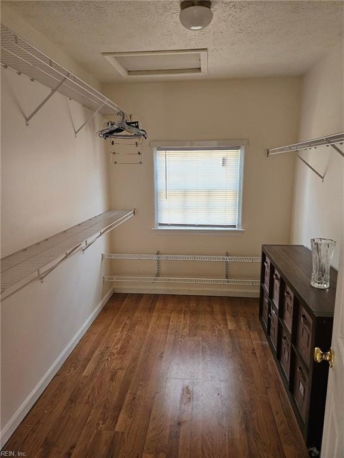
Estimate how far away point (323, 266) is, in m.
1.940
